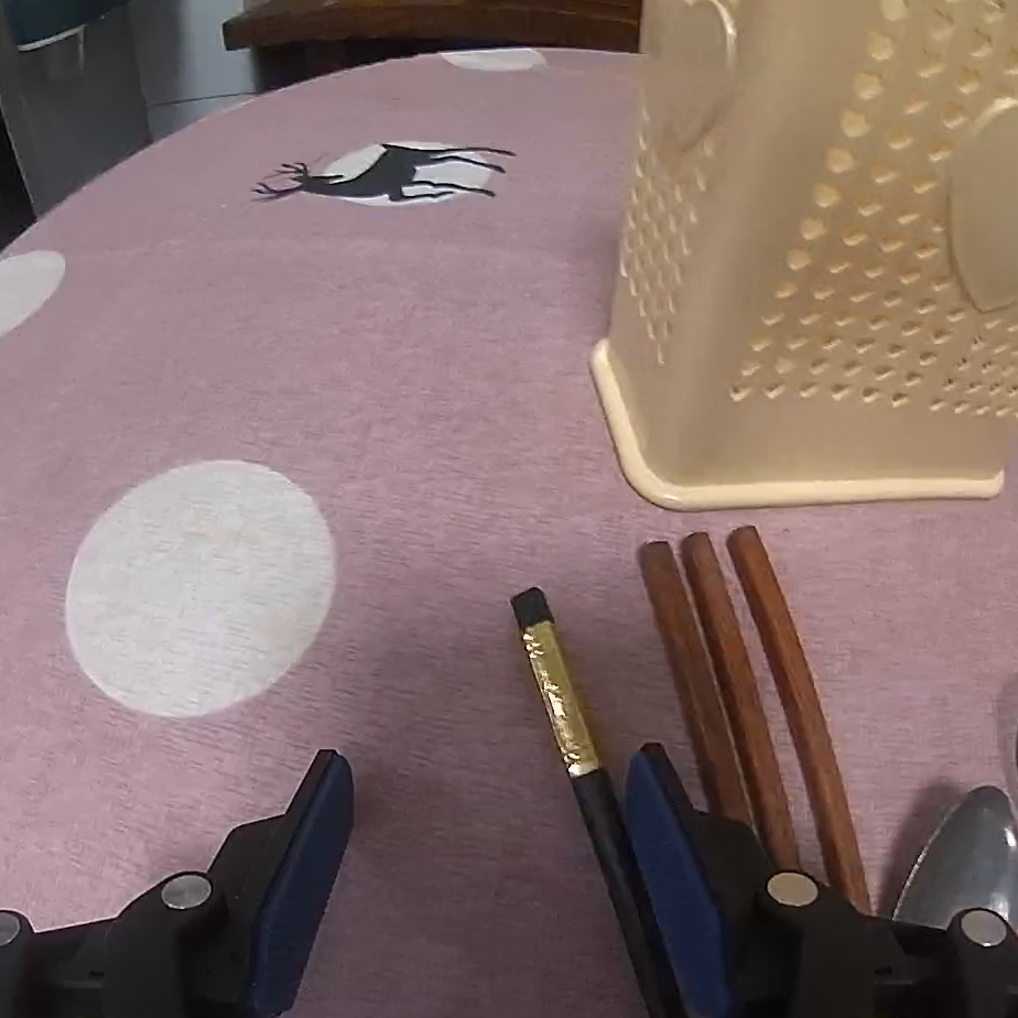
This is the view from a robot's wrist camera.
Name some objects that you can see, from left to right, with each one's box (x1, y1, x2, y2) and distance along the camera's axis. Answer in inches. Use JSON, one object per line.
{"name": "brown wooden chopstick", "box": [637, 540, 752, 823], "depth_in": 5.4}
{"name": "brown wooden chopstick", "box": [682, 532, 800, 870], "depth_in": 5.3}

